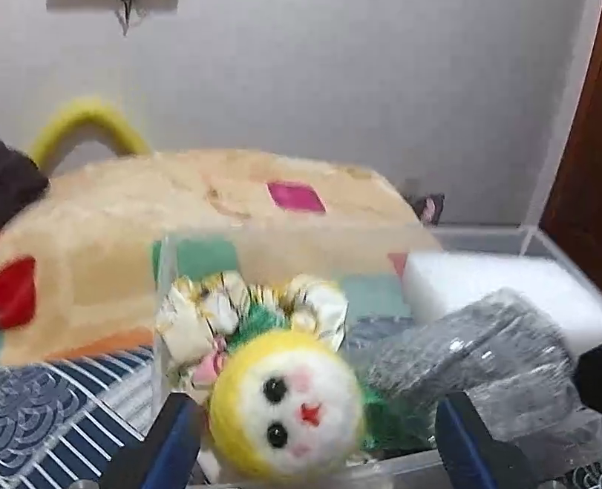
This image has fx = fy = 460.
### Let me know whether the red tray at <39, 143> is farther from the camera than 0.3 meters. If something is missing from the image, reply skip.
skip

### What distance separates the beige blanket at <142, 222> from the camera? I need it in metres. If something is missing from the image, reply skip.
0.54

